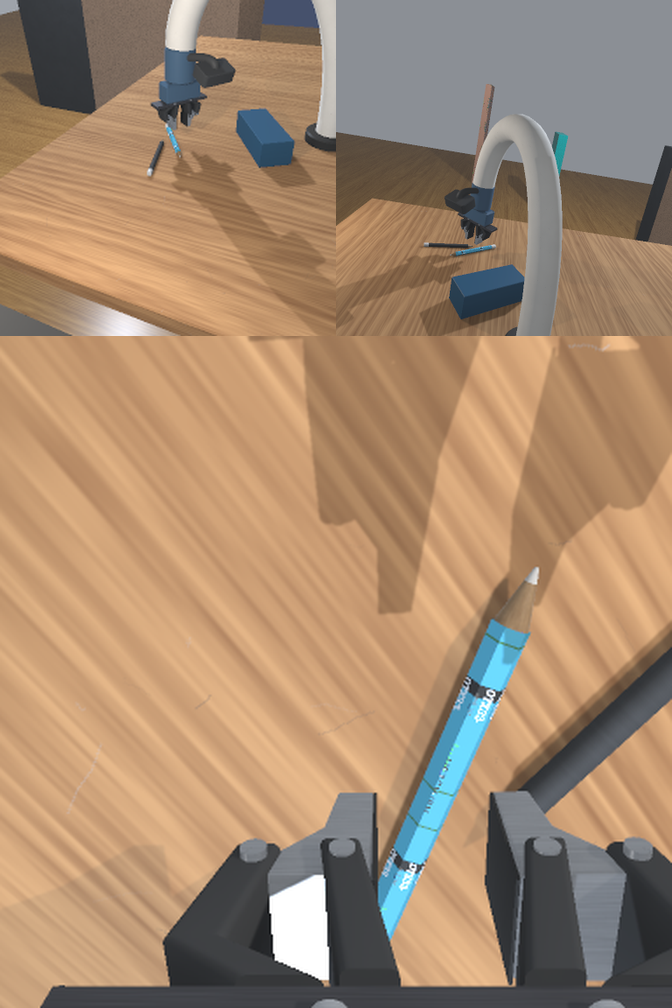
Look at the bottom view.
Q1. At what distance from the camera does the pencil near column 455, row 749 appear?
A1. 0.161 metres.

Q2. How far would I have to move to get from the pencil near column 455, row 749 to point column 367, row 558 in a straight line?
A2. 0.053 metres.

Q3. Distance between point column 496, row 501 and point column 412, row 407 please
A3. 0.029 metres.

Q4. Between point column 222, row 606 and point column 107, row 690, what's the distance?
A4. 0.039 metres.

